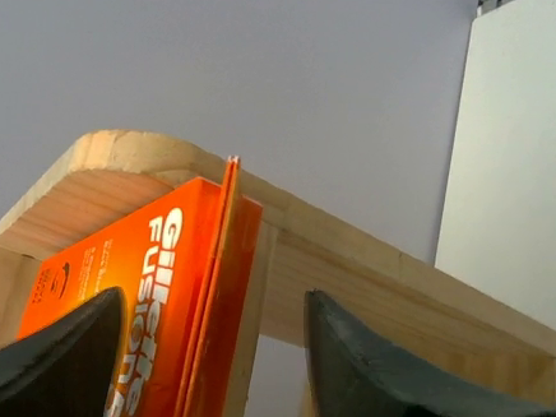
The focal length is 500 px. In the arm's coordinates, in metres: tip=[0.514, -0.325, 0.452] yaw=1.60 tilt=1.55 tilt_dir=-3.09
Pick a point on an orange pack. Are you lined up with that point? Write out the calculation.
Orange pack: at (191, 235)
Where the gripper would land if lowered straight down: (216, 299)
Offset right in the image ≈ 0.014 m (measured in the arm's xy plane; from this camera angle, the point appears left of the landing spot)
Offset up in the image ≈ 0.008 m
Image right, in the arm's axes = (cos(yaw), sin(yaw)) = (cos(1.60), sin(1.60)) = (-0.029, 1.000)
Image up, in the arm's axes = (-sin(yaw), cos(yaw)) = (-1.000, -0.029)
Move = offset right × image right + offset up × image up = 0.014 × (-0.029, 1.000) + 0.008 × (-1.000, -0.029) = (-0.008, 0.014) m
New position = tip + move = (0.514, -0.325) + (-0.008, 0.014) = (0.506, -0.311) m
Distance to move = √((-0.008)² + 0.014²) = 0.016 m
Lined up (within 0.02 m)? 0.016 < 0.02, so yes
